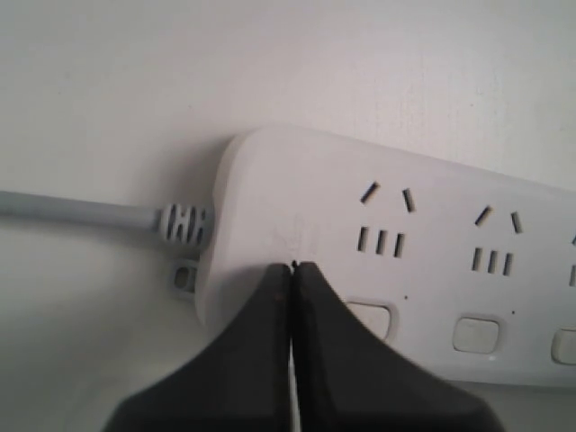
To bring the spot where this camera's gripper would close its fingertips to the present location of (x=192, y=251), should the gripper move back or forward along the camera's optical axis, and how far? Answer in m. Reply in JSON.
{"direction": "forward", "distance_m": 0.028}

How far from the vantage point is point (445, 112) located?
0.17 meters

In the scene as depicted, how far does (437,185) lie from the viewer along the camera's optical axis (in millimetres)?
140

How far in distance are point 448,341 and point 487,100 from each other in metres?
0.09

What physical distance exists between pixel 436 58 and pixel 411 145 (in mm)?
34

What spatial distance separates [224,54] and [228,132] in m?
0.03

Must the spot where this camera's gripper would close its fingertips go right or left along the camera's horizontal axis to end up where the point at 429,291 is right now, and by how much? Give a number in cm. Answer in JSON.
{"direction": "right", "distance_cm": 4.3}

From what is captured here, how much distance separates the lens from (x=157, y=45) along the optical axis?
142 millimetres

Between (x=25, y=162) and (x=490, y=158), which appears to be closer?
(x=25, y=162)

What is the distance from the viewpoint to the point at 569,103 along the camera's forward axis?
7.30 inches

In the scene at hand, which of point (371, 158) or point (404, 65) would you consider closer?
point (371, 158)

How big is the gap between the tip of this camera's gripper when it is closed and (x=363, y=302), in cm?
2.6

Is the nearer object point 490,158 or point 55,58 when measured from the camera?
point 55,58

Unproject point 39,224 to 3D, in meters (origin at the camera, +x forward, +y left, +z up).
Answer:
(0.136, 0.075, -0.009)

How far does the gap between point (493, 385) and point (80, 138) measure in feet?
0.60

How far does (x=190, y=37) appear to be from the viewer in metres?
0.14

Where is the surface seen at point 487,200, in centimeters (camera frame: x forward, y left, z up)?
(14.5, -6.5, -0.1)

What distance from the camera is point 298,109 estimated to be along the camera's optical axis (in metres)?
0.15

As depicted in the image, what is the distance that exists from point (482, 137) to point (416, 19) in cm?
5.3

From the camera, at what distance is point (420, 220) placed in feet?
0.45

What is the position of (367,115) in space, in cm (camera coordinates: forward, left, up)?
(16.3, -3.0, 2.9)

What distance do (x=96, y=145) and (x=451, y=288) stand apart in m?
0.12

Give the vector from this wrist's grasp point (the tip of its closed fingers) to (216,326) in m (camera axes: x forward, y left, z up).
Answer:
(0.004, 0.021, -0.005)

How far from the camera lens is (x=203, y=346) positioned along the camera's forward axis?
5.95 inches

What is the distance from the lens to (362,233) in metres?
0.13
